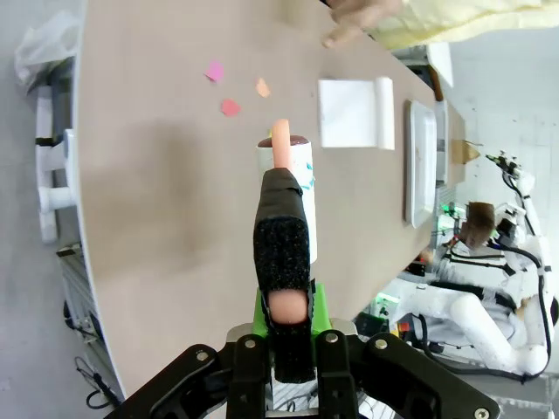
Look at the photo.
* **the point at (478, 219) camera range:** 87.0 centimetres
* **the point at (362, 291) camera range:** 66.7 centimetres
* **the point at (514, 402) camera range:** 287.5 centimetres
* **the point at (168, 35) camera range:** 24.2 centimetres
